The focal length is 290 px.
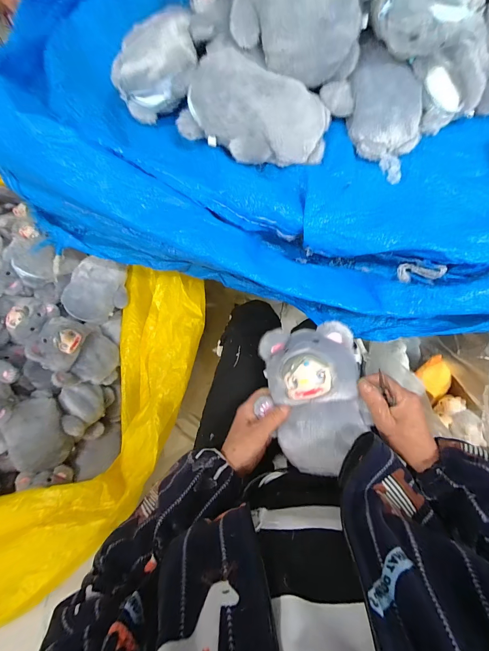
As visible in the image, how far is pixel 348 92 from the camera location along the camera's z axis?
1.314ft

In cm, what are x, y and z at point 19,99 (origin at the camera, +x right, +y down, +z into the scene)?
(-29.2, -29.4, 37.8)

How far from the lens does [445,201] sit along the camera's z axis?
0.401m

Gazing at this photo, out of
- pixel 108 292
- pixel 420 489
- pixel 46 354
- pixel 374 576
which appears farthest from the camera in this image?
pixel 108 292

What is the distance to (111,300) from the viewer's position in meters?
0.762

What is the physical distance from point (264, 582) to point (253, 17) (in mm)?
623

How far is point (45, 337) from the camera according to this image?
666mm

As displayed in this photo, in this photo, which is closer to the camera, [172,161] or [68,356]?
[172,161]

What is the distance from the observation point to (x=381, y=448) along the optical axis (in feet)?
1.038

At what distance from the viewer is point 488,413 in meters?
0.562

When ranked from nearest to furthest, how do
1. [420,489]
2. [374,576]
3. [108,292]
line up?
1. [374,576]
2. [420,489]
3. [108,292]

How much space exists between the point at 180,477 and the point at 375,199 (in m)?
0.449

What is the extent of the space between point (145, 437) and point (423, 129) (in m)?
0.716

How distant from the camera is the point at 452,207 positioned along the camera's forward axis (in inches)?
15.50

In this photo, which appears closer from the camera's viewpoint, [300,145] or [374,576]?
[374,576]

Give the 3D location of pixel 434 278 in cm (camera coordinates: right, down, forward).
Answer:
(26.0, -6.4, 39.9)

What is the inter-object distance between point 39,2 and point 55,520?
0.921m

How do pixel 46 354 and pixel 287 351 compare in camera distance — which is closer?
pixel 287 351

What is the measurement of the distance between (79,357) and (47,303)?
0.167 m

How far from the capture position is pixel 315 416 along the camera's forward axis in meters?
0.369

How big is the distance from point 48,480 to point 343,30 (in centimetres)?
94.5

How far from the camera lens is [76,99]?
0.434 meters

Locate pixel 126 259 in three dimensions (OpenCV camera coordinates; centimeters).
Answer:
(-23.8, -13.3, 59.0)
